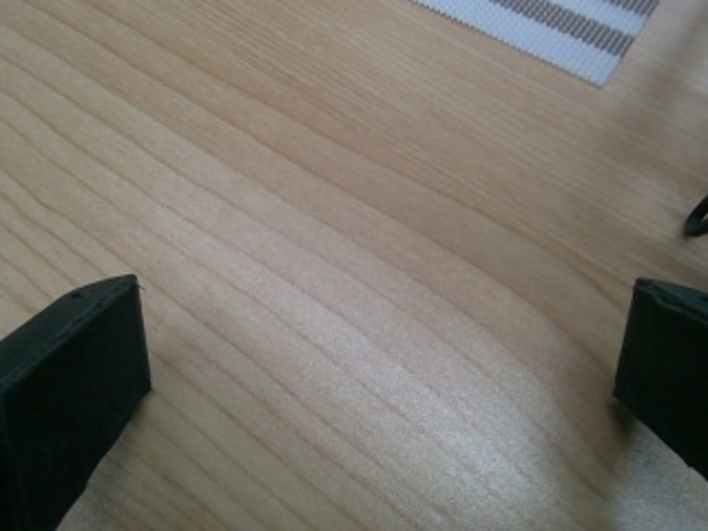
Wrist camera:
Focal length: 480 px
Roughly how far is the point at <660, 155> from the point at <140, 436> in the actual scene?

14 cm

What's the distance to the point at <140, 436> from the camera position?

9 cm

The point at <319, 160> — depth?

12 cm

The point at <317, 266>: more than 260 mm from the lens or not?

no

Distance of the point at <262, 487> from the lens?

9 cm

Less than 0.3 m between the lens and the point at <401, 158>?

yes

